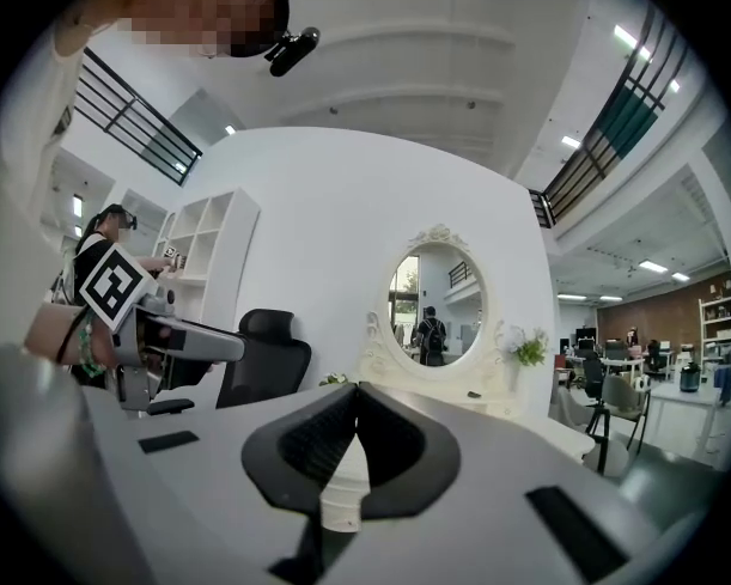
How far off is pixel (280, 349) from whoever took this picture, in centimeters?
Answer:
83
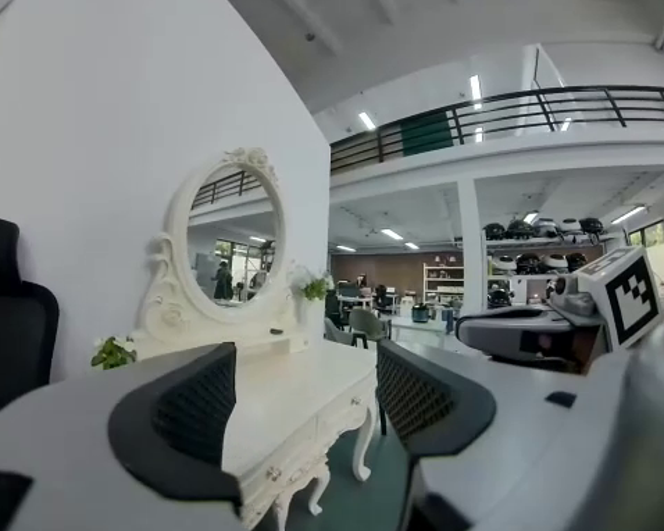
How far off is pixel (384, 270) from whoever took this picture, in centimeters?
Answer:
706
